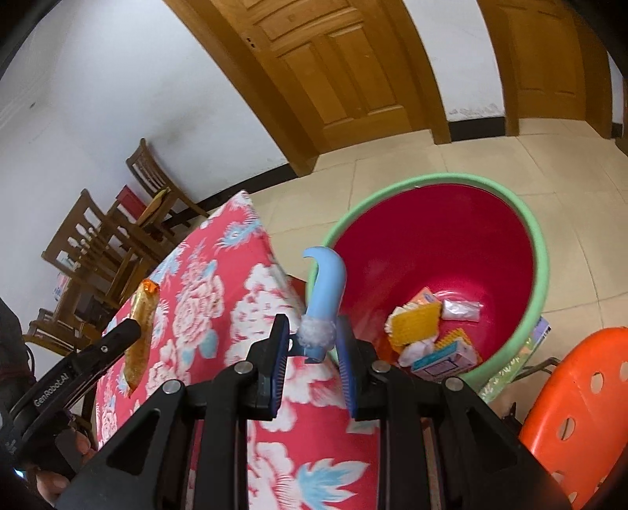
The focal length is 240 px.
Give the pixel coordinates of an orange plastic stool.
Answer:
(581, 404)

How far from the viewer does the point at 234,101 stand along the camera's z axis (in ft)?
3.700

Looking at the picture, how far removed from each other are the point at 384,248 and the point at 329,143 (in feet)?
4.508

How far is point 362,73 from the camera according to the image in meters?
1.027

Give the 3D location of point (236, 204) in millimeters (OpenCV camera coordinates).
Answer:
(-142, -105, 432)

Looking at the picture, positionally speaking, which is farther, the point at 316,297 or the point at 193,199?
the point at 193,199

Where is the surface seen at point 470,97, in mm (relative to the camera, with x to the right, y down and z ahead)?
(776, -802, 789)

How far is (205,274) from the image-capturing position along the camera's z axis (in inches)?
13.34

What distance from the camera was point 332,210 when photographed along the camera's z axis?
1.179 meters

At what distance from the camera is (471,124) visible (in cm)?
90.2

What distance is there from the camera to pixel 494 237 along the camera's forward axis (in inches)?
9.20

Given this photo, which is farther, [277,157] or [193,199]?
[193,199]

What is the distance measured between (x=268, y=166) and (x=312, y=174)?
313 mm

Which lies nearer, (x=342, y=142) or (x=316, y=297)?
(x=316, y=297)

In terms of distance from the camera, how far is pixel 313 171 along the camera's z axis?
1.494 metres

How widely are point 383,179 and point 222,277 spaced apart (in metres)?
1.035

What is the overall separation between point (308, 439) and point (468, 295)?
1.181 ft

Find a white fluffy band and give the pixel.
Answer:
(317, 333)

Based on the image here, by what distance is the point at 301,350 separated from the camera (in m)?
0.110
